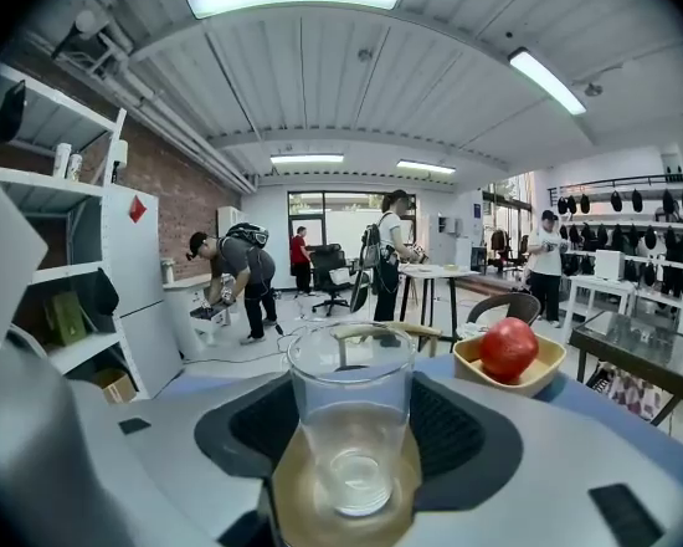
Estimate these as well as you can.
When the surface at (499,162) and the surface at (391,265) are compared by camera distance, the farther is the surface at (499,162).
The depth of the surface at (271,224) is 4.45 m.
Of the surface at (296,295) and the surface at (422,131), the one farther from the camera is the surface at (296,295).
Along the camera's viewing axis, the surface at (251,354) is 1.73 m out.
